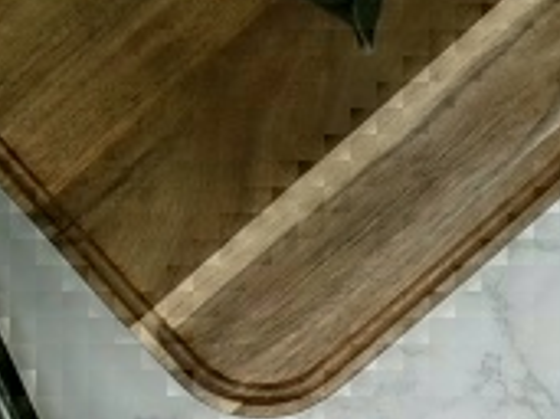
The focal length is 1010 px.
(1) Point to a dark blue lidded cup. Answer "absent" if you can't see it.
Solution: absent
(2) How far is the dark wooden serving tray at pixel column 158, row 122 from where the picture was taken? Answer "absent" if you can't see it.
Solution: 19.6 inches.
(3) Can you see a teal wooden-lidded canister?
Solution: No.
